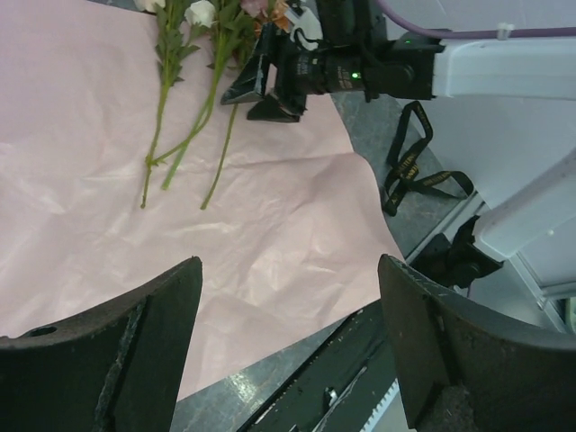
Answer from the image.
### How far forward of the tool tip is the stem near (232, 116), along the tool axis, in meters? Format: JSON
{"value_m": 0.39}

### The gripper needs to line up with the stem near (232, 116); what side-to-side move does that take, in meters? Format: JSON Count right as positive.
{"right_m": -0.09}

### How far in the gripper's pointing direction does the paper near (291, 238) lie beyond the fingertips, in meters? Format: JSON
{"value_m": 0.23}

